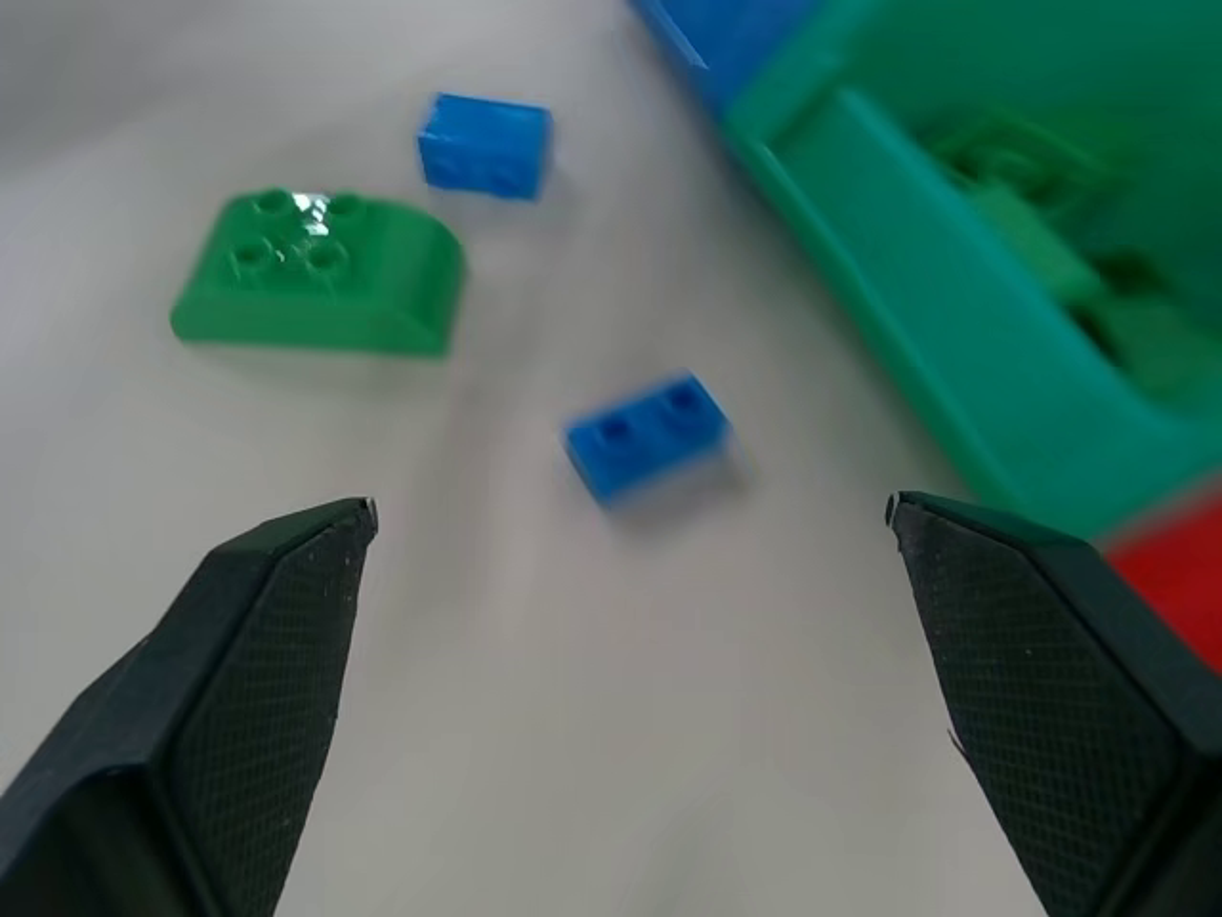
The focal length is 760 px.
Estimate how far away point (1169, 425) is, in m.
0.112
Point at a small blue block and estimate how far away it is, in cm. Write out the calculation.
Pixel: (482, 144)
Opposite edges: (420, 137), (546, 156)
Apparent size = sqrt((546 - 420)^2 + (156 - 137)^2) = 127 px
Real size: about 3.2 cm
Distance from the camera = focal length * real size / apparent size = 760 * 3.2 / 127 = 19.1 cm
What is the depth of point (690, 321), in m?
0.179
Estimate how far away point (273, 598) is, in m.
0.070
